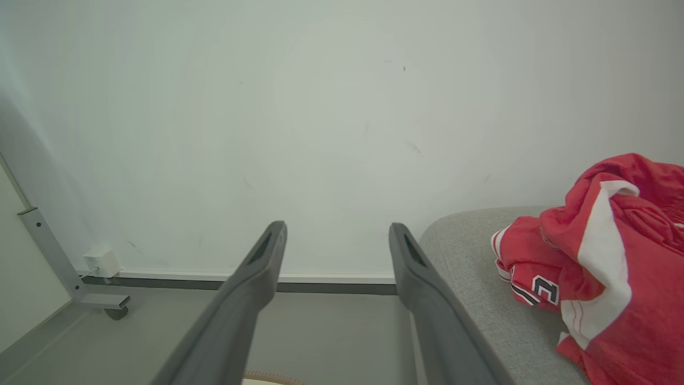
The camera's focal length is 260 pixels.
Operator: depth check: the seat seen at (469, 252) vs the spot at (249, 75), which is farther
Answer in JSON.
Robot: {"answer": "spot at (249, 75)"}
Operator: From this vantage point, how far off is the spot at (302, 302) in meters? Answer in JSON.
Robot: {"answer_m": 0.788}
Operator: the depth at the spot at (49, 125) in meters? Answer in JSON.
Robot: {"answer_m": 0.699}
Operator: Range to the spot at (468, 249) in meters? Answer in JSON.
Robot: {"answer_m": 0.378}
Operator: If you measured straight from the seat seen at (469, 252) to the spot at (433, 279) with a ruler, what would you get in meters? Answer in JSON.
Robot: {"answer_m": 0.339}
